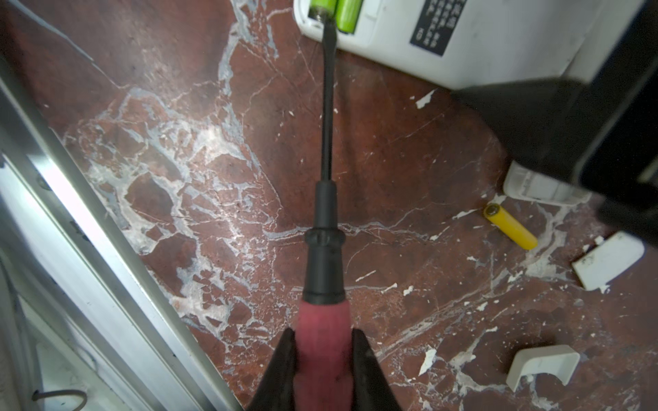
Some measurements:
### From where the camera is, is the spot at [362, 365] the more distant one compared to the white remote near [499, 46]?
no

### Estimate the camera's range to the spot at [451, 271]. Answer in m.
approximately 0.167 m

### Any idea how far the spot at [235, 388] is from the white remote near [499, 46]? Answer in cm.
approximately 25.3 cm

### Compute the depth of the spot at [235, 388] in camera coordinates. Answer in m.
approximately 0.174 m

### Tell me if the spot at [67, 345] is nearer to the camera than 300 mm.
yes

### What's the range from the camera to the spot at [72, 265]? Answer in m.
approximately 0.130 m

